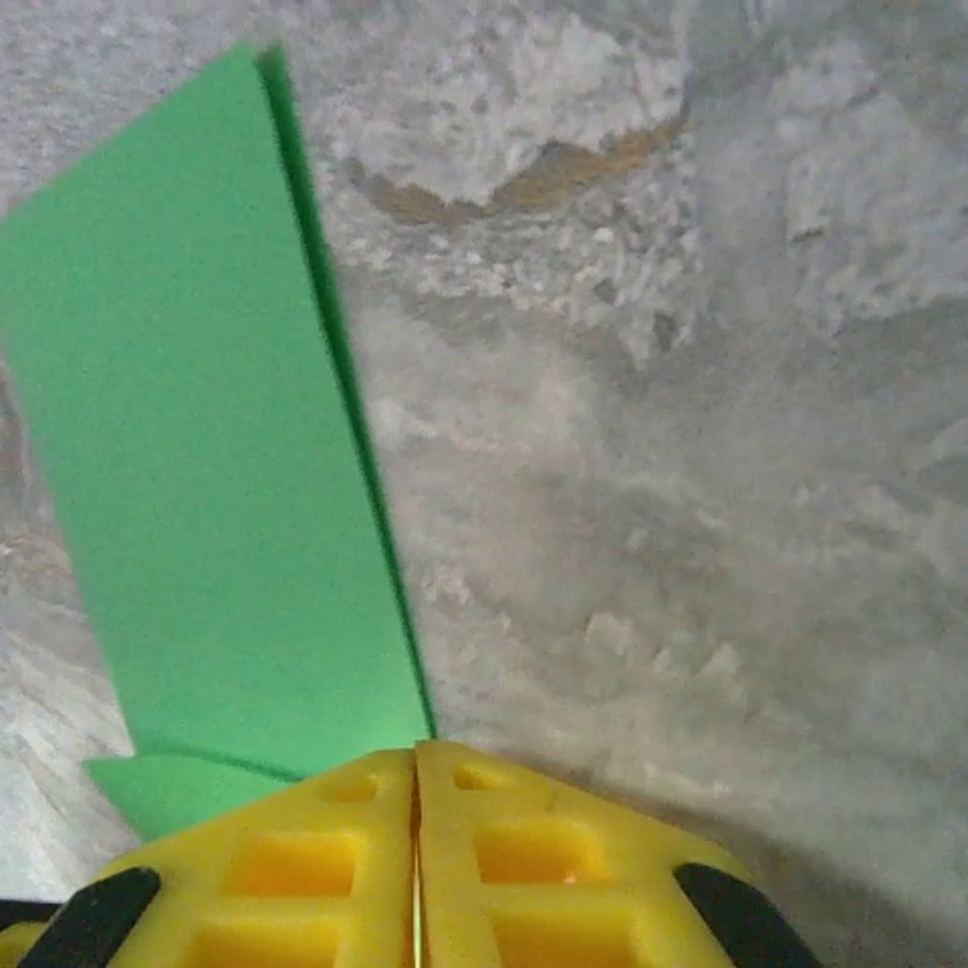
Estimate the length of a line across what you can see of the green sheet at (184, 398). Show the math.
Actual span ≈ 10.9 cm
Edge pixels: (123, 131), (270, 774)
Span in the image = sqrt((270 - 123)^2 + (774 - 131)^2) = 660 px
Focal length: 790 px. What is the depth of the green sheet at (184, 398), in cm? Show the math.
Distance = focal length * actual span / span in the image = 790 * 10.9 / 660 = 13.0 cm
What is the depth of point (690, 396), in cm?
6.8
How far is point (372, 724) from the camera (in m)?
0.113
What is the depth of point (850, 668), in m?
0.064
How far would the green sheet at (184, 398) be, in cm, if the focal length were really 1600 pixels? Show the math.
Distance = focal length * actual span / span in the image = 1600 * 10.9 / 660 = 26.4 cm
